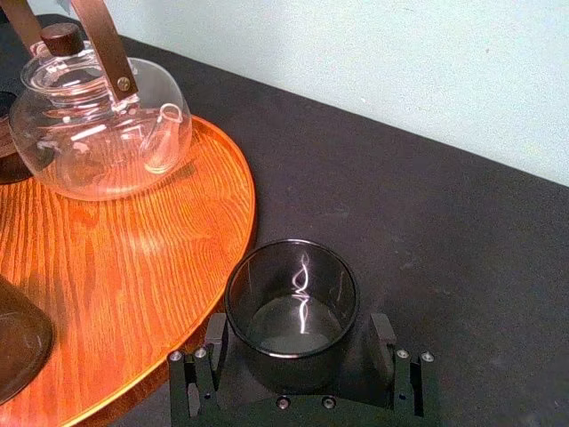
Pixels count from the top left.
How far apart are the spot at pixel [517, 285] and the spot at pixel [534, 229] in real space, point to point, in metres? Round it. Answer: 0.06 m
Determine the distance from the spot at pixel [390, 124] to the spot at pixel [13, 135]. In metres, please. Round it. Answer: 0.34 m
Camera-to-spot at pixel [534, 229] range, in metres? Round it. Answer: 0.26 m
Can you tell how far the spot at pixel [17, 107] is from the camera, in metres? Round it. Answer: 0.28 m
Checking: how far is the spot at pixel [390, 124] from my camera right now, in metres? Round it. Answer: 0.36 m
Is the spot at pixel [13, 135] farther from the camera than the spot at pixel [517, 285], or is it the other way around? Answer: the spot at pixel [13, 135]
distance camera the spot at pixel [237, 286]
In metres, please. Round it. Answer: 0.19 m
